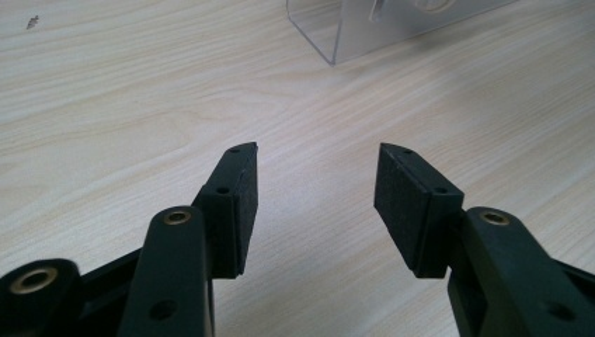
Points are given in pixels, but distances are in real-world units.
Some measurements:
Please give distance of the spot at pixel x=402, y=215 from the spot at pixel x=251, y=150. No need to be exact. Answer in a sentence. The distance is about 53 millimeters.
Could you tell me how far apart the spot at pixel x=244, y=38 and the spot at pixel x=38, y=80 really are? No need to be exact. Answer in a sentence. It's about 135 millimeters.
Tell which is farther away: the spot at pixel x=338, y=169 or the spot at pixel x=512, y=311. Tell me briefly. Probably the spot at pixel x=338, y=169.
What's the camera's distance to the spot at pixel x=251, y=150? No need to be exact. Answer in a sentence. The spot at pixel x=251, y=150 sits about 104 millimeters away.
Are the camera and the spot at pixel x=584, y=162 more than 100 millimeters apart? yep
